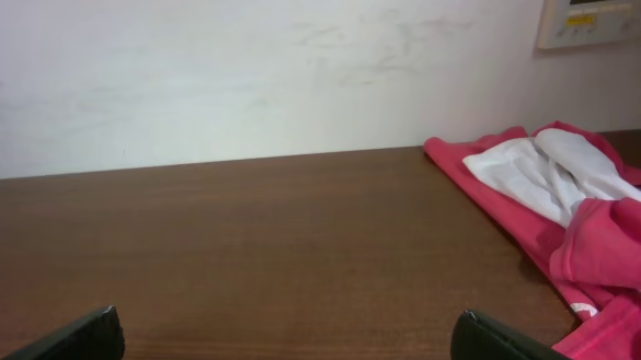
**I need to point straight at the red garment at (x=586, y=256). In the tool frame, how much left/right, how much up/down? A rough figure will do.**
right 0.24 m, down 0.09 m

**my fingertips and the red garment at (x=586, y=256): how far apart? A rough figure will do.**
0.31 m

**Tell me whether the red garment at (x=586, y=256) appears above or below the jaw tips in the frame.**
above

